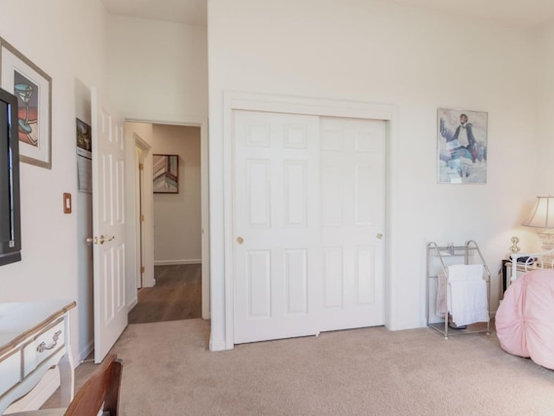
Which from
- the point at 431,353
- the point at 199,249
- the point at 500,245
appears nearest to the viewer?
the point at 431,353

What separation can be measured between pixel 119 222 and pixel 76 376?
128 cm

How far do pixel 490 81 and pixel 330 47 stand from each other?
1832 mm

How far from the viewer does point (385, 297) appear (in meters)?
2.95

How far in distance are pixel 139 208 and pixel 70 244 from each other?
7.45 ft

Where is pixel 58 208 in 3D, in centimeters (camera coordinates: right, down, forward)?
(-151, 0, 209)

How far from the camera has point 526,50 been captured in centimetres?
318

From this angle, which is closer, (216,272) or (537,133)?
(216,272)

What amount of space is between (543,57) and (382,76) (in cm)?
197

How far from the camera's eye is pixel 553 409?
1702mm

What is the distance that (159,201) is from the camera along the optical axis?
20.1ft

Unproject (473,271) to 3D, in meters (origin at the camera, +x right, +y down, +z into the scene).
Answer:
(1.83, 0.59, 2.70)

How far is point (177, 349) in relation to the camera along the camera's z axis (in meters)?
2.53

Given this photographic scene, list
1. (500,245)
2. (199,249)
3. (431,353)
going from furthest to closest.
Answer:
(199,249), (500,245), (431,353)

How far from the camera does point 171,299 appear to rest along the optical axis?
3.91m

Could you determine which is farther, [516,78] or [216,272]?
[516,78]

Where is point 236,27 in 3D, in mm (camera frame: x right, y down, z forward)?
(-345, -1530, 2517)

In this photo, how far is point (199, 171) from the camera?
20.4 ft

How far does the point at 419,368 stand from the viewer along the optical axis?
2.16 m

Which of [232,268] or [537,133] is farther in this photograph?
[537,133]

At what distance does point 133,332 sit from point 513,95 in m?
4.66

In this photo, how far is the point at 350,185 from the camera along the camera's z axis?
9.39 ft

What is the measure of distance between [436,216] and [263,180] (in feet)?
5.95
